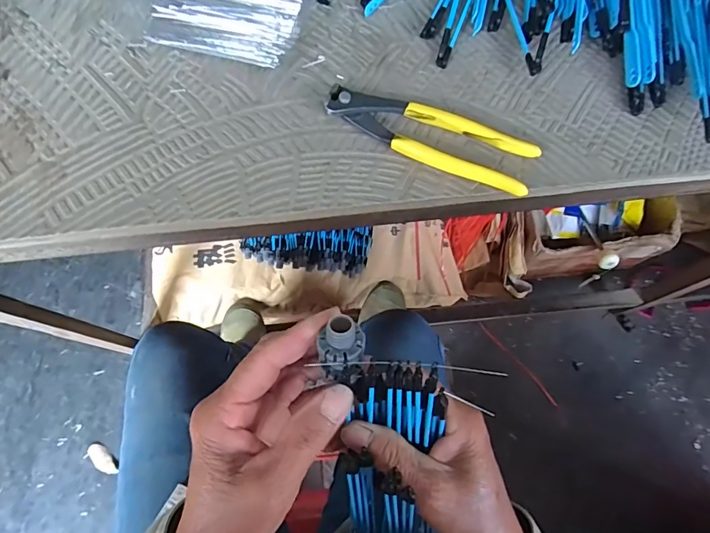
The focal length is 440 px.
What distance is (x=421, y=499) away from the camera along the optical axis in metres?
0.237

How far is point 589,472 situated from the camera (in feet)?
3.088

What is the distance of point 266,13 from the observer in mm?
387

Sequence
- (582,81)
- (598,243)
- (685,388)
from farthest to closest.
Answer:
(685,388) → (598,243) → (582,81)

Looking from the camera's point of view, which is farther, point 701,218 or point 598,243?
point 701,218

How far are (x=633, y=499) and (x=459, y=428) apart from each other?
3.001ft

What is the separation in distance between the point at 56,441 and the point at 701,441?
4.587 ft

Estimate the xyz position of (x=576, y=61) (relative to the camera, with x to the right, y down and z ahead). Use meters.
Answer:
(0.188, -0.173, 0.377)

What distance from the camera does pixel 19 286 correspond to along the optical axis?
1070 mm

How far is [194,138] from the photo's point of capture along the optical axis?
1.145 feet

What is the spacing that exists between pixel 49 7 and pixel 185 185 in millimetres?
223

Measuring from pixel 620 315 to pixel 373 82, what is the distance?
950 millimetres

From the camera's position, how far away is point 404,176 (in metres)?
0.341

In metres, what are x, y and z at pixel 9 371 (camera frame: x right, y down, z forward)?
(-0.776, 0.236, 1.001)

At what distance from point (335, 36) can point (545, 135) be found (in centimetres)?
19.5

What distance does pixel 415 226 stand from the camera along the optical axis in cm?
93.5

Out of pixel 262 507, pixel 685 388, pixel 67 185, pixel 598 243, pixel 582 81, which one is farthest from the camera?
pixel 685 388

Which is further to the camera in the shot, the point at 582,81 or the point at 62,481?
the point at 62,481

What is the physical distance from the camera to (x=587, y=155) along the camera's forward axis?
1.147 ft

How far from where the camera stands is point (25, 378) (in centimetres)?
100.0

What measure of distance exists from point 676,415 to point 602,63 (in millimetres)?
933

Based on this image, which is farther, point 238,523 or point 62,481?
point 62,481

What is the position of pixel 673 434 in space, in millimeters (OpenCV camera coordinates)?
(693, 365, 968)
